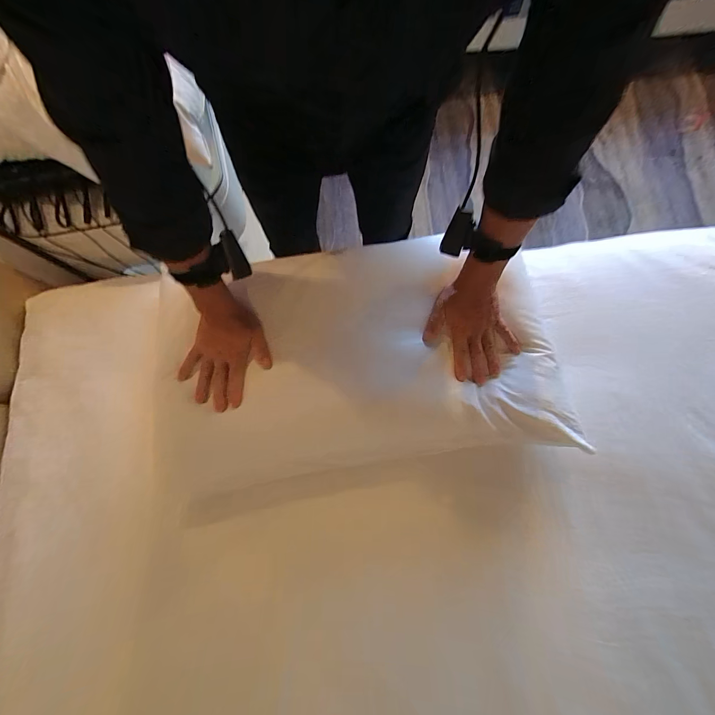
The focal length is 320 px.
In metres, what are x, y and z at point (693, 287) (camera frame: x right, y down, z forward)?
(0.764, -0.160, 0.732)

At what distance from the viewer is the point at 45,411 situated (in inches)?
25.63

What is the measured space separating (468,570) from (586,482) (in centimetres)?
29.6

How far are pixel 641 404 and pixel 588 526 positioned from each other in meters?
0.270

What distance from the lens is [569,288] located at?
2.499 ft

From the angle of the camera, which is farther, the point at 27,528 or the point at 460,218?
the point at 27,528

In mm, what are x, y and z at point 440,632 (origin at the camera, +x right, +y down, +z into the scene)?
(159, 528, 618)

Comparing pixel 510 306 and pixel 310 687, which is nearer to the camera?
pixel 510 306

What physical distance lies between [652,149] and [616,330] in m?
1.289

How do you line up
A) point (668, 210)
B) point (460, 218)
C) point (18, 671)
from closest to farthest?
point (460, 218)
point (18, 671)
point (668, 210)

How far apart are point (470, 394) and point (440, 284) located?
0.198 meters

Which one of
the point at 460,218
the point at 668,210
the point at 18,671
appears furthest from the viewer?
the point at 668,210

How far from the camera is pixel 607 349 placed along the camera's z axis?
2.285 feet

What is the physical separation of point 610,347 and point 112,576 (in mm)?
1118

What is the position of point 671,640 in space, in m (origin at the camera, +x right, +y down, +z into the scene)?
(0.563, 0.507, 0.577)

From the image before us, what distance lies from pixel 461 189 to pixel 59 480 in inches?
62.73

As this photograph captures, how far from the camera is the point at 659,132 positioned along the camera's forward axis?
1.398 m

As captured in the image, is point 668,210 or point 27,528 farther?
point 668,210

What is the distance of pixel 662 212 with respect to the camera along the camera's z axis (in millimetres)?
1333

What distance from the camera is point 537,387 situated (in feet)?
1.810

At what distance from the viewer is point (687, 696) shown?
1.848ft

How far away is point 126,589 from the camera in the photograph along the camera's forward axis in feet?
2.040

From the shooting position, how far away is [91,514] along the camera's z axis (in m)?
0.636
